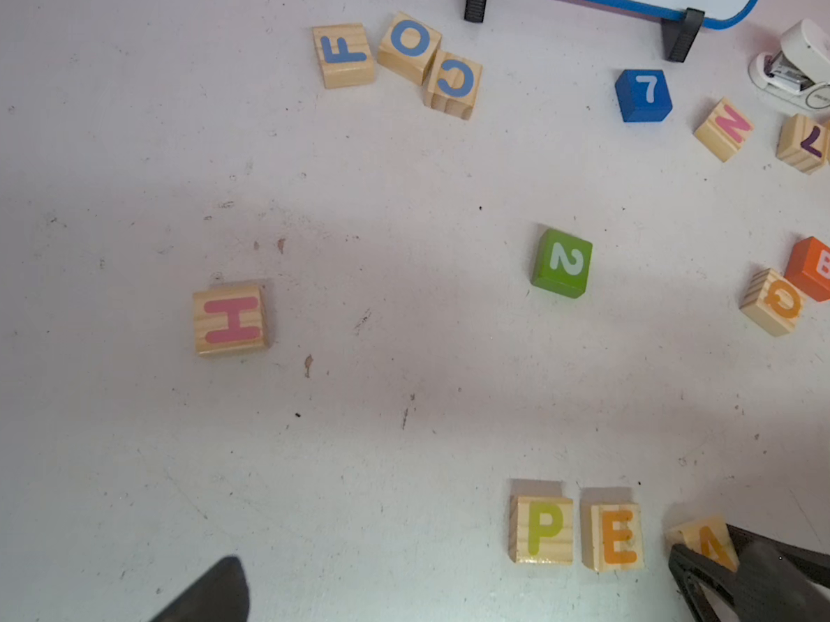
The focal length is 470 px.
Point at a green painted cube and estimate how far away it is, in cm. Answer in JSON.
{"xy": [565, 252], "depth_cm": 27.3}
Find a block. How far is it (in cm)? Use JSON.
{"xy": [226, 307], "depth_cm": 22.7}
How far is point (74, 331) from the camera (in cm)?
22.3
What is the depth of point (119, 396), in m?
0.221
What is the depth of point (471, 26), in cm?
31.4
